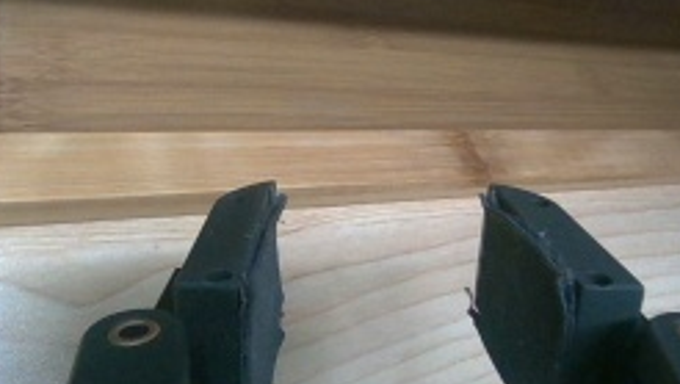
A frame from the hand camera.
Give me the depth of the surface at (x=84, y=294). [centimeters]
Around 12.9 cm
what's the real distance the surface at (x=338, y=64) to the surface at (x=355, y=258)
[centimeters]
Around 7.3 cm
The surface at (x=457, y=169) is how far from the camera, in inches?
Around 7.2 in
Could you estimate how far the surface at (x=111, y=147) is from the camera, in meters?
Around 0.144 m
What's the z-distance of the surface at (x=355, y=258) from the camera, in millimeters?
Around 160 mm
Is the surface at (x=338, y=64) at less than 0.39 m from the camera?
Yes
